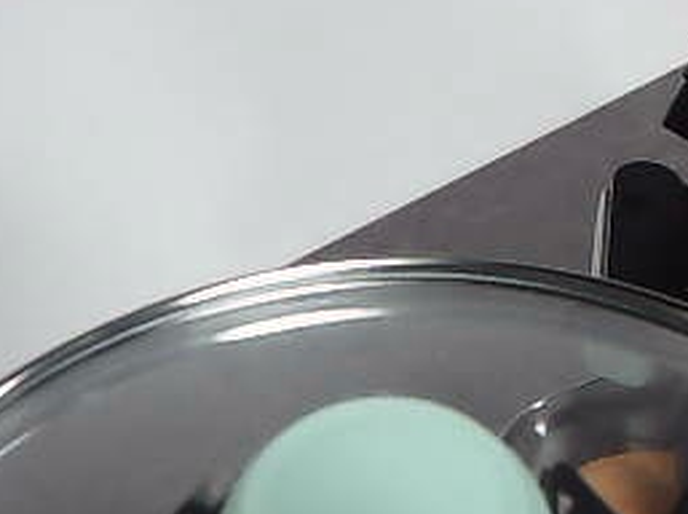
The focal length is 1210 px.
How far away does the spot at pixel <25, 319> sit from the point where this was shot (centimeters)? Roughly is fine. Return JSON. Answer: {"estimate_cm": 77}
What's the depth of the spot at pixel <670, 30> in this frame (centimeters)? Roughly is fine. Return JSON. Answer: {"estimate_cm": 102}
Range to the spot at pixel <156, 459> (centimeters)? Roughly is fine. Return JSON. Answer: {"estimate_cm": 17}
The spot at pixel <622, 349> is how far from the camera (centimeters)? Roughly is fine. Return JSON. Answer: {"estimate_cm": 17}
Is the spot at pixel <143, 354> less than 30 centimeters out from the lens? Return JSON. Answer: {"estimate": true}
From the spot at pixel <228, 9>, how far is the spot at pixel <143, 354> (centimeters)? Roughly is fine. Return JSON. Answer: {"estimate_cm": 61}
